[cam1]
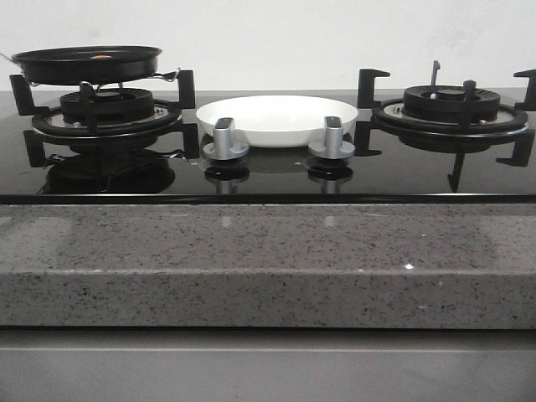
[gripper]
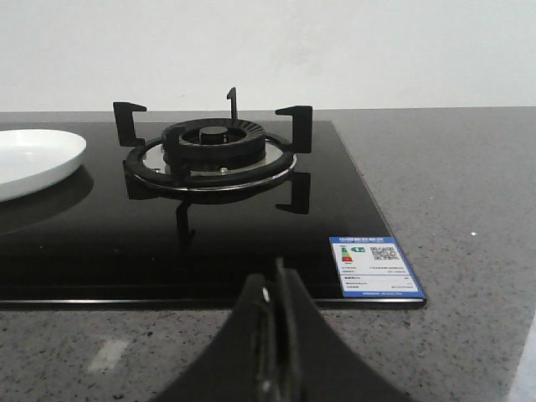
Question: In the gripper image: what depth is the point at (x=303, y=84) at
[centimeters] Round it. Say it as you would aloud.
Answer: sixty-nine centimetres

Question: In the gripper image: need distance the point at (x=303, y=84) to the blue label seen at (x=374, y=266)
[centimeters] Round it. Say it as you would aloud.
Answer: forty-eight centimetres

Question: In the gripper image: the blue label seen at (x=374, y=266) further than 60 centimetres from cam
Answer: no

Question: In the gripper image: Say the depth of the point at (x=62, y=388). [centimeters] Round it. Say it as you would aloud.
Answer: nineteen centimetres

